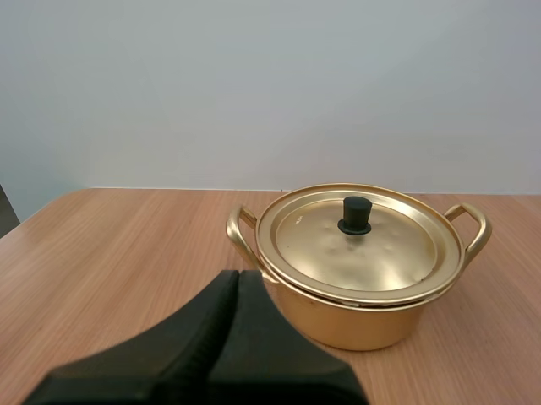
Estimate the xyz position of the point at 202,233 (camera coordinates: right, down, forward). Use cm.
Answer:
(-9.2, 3.9, 40.9)

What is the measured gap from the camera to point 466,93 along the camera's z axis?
0.423 meters

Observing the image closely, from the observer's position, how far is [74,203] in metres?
0.474

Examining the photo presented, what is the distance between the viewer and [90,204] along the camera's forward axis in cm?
47.4

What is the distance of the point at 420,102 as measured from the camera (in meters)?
0.432

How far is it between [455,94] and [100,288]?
478mm

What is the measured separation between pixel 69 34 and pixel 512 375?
22.70 inches

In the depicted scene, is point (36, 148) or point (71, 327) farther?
point (36, 148)

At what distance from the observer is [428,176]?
48.2 centimetres

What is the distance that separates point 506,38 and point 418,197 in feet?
0.731

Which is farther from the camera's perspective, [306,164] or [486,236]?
[306,164]

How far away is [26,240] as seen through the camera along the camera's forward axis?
398 mm

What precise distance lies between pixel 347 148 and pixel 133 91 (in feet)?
1.000

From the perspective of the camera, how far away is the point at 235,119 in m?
0.456

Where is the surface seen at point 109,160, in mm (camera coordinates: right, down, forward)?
(-254, -63, 497)

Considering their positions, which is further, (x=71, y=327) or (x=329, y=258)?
(x=71, y=327)

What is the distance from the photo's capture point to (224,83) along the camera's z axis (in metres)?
0.432

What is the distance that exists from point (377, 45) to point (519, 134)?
23.5 cm

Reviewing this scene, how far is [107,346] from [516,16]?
1.794ft

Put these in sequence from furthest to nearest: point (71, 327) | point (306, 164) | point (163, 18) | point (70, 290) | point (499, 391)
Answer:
point (306, 164) > point (163, 18) > point (70, 290) > point (71, 327) > point (499, 391)

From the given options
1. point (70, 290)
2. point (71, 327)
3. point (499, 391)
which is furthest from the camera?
point (70, 290)

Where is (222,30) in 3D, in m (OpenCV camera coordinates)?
(-0.066, -0.210, 0.400)

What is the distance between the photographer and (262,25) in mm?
396
